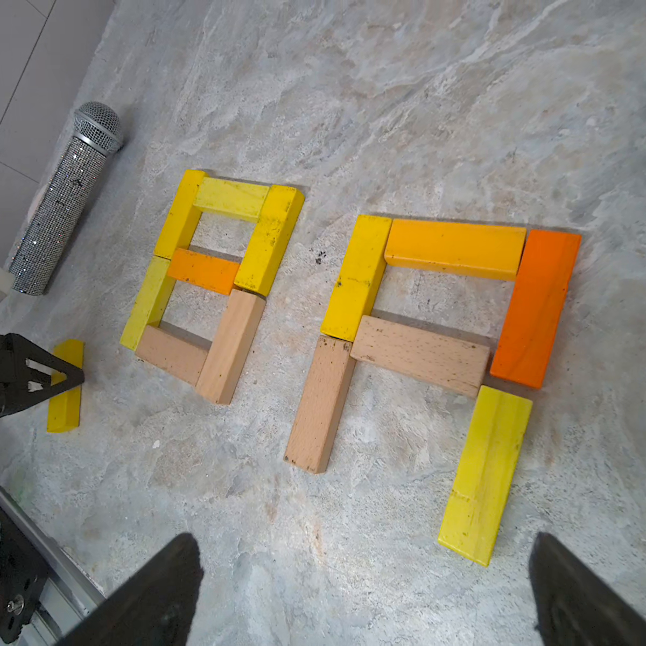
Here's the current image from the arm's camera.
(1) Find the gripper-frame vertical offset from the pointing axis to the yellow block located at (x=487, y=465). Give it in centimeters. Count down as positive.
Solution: 6.7
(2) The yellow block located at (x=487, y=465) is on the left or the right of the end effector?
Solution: right
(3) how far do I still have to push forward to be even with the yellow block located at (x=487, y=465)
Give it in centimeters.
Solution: 9.7
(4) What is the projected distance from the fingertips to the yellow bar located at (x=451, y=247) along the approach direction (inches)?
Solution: 7.4
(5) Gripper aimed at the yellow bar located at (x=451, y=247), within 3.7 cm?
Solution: no
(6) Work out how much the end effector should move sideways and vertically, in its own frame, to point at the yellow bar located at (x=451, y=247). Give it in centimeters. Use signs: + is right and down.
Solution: 6.2, -3.0
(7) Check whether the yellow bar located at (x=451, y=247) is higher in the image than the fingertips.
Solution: yes
